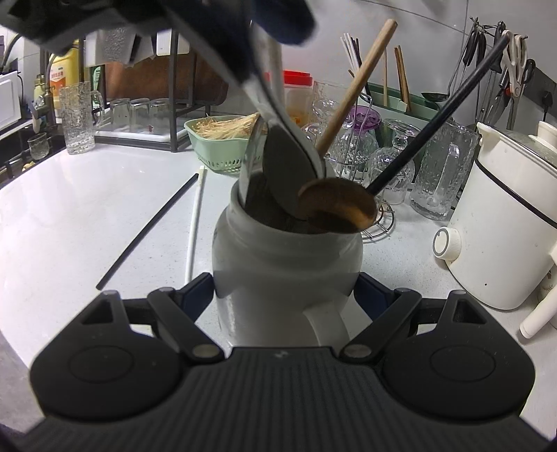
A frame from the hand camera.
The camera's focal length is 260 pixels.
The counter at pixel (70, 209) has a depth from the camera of 28.0 cm.
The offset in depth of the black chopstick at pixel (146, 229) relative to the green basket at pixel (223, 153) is -10.7 cm.
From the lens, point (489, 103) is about 32.4 cm away.
